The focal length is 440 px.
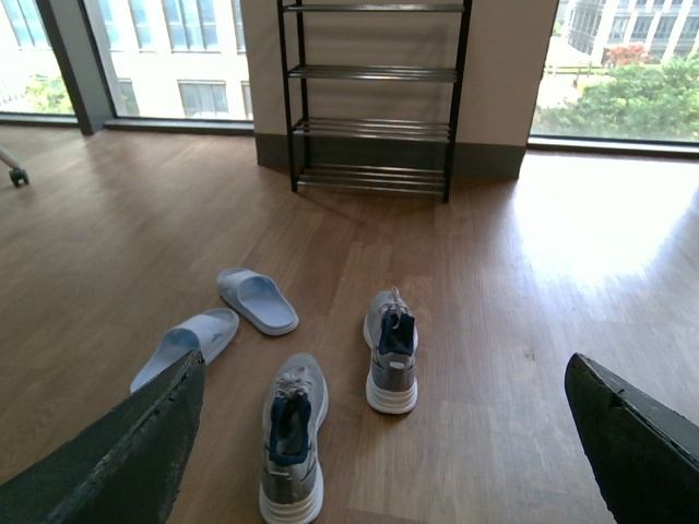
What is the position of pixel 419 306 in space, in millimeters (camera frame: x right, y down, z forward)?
(151, 84, 935)

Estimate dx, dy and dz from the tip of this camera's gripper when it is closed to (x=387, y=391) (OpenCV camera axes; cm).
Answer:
(5.1, 17.4, 58.6)

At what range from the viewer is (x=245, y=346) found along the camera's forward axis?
843mm

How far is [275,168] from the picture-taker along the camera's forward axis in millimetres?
1678

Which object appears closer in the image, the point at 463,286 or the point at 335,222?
the point at 463,286

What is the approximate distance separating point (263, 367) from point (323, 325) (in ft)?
0.500

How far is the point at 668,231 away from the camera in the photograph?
123.6 centimetres

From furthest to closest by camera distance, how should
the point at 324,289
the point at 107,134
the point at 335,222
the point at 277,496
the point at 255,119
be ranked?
1. the point at 107,134
2. the point at 255,119
3. the point at 335,222
4. the point at 324,289
5. the point at 277,496

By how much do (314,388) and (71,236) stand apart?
95.9cm

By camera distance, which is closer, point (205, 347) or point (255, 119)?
point (205, 347)

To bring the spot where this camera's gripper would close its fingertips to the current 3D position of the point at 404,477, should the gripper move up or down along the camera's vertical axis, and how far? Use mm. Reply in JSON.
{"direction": "down", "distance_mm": 279}

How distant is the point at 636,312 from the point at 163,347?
95.2 centimetres

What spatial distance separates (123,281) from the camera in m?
1.025

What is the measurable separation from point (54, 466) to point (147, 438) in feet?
0.047

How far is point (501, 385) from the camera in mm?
752

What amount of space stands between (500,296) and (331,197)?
68.6cm

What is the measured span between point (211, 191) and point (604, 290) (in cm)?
121.0

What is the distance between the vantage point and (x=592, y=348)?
823 millimetres

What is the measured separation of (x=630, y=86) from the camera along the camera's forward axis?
161.7 centimetres

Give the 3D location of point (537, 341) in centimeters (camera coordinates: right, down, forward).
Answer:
(36.6, 14.4, 84.2)

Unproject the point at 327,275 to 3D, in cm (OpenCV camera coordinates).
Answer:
(-5.4, 2.1, 104.3)

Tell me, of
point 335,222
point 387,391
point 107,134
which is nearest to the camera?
point 387,391

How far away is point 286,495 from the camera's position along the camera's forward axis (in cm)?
54.1

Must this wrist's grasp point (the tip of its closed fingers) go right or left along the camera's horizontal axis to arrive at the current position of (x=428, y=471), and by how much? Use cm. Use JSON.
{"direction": "right", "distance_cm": 10.7}

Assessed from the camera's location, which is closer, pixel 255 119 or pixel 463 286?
pixel 463 286

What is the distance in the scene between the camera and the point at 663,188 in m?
1.502

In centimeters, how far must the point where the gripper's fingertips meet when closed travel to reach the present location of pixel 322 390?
59.6
